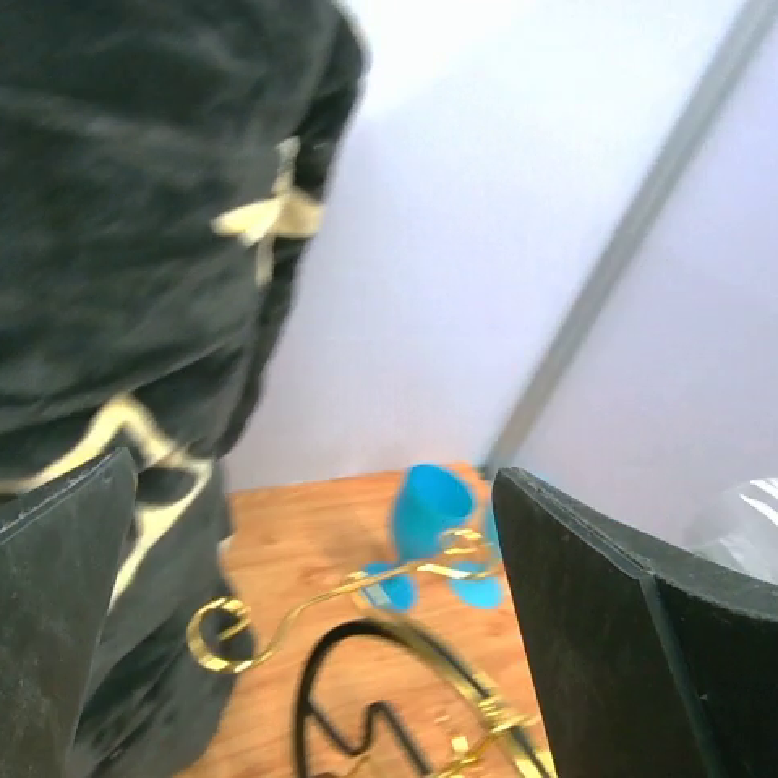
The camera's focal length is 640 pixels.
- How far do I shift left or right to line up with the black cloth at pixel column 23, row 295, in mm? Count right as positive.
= -130
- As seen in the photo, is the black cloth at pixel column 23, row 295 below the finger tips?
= no
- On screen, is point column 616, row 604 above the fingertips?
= no
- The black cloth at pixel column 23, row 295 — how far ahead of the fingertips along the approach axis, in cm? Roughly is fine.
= 13
